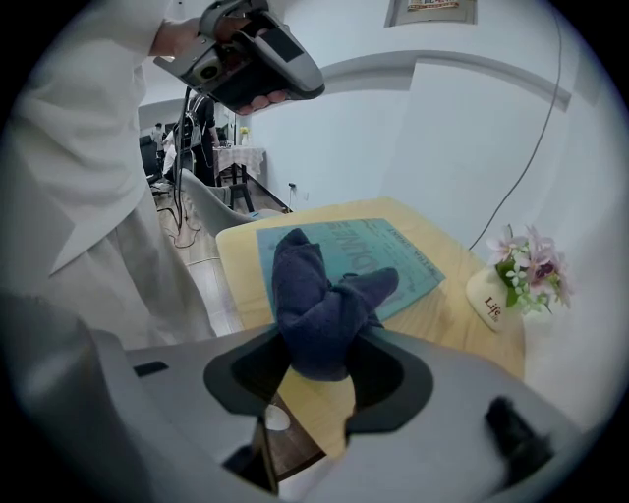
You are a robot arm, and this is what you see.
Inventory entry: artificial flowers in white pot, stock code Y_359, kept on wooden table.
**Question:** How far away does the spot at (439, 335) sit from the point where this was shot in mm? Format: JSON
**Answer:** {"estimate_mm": 158}

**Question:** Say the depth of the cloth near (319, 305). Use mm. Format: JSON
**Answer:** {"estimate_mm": 90}

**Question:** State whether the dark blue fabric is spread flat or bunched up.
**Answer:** Bunched up

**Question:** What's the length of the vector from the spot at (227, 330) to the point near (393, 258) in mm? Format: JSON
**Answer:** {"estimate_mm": 1012}

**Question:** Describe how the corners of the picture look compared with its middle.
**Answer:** The corners are black, while the middle is brightly lit.

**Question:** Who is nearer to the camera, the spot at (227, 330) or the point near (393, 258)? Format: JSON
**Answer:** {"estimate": "point near (393, 258)"}

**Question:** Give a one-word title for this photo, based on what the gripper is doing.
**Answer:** Gripping

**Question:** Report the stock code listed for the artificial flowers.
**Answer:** The stock code listed for the artificial flowers is Y_359.

